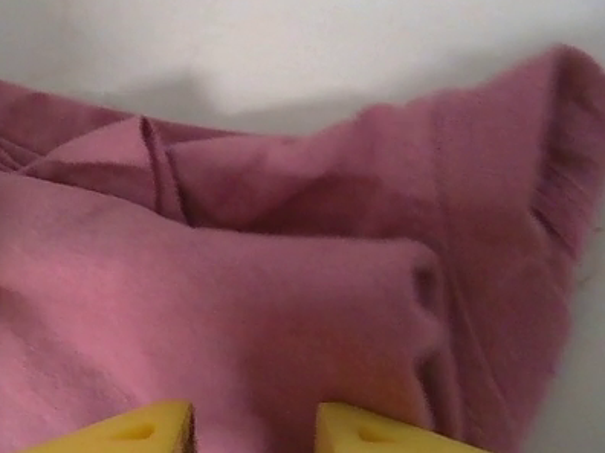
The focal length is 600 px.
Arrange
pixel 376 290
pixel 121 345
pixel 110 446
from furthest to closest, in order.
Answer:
pixel 121 345 → pixel 376 290 → pixel 110 446

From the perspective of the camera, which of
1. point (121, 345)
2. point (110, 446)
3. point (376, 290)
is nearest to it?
point (110, 446)

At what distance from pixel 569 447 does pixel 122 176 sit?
9.8 cm

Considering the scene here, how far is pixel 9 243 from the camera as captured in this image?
0.125 m

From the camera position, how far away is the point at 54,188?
130 mm

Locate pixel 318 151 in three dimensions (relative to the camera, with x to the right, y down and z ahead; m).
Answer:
(0.003, -0.014, 0.109)

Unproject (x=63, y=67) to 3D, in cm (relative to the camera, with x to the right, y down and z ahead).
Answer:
(-6.4, -4.3, 15.5)

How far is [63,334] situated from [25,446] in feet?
0.097

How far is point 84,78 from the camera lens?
151 mm

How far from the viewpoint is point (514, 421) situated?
9.7cm

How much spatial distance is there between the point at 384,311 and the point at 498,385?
0.022 m

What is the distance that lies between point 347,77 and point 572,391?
0.069m

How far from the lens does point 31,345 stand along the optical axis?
0.126 m

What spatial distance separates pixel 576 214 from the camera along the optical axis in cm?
9.5

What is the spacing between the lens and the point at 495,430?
0.097 meters

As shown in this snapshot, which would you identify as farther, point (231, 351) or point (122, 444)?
point (231, 351)

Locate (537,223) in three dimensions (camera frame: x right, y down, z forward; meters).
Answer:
(0.035, -0.001, 0.094)

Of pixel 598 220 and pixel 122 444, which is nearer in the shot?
pixel 122 444

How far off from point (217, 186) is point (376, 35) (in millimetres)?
43

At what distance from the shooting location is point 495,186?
0.312 ft

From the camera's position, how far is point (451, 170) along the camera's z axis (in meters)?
0.098

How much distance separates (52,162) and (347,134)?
0.239ft
